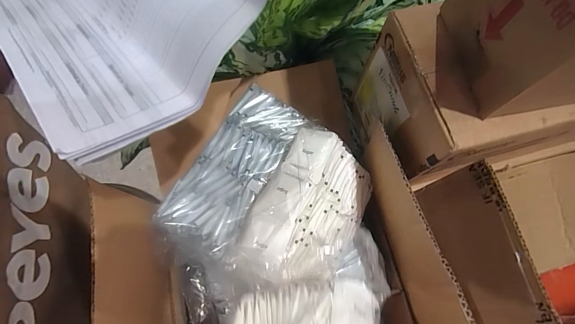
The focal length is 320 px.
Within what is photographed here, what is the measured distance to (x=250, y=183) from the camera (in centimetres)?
38.0

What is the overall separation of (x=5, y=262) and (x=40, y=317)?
2.18 inches

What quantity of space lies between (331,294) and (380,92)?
203mm

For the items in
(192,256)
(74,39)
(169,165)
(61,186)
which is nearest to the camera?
(74,39)

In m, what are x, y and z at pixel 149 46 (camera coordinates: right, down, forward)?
(-0.093, -0.078, 0.217)

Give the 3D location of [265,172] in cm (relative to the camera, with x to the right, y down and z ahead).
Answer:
(-2.7, 1.2, 38.3)

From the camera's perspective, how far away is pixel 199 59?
0.20m

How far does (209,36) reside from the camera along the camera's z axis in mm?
190

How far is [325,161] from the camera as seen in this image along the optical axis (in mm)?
349

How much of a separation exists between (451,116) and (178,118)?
201 millimetres

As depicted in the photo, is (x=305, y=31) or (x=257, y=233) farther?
(x=305, y=31)

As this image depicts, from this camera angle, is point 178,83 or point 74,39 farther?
point 74,39

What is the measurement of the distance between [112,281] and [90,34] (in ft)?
0.66

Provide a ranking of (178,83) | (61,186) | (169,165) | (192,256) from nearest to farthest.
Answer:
(178,83), (61,186), (192,256), (169,165)

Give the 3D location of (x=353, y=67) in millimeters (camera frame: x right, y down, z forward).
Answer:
(92, -132, 446)

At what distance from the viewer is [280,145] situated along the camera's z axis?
1.274ft

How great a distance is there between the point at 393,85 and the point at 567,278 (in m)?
0.36

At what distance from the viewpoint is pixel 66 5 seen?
24.9cm

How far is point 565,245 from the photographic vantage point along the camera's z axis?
12.34 inches

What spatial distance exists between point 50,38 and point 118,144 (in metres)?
0.11

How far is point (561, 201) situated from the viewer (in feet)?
1.17

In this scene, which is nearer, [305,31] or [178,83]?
[178,83]

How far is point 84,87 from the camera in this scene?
0.661ft
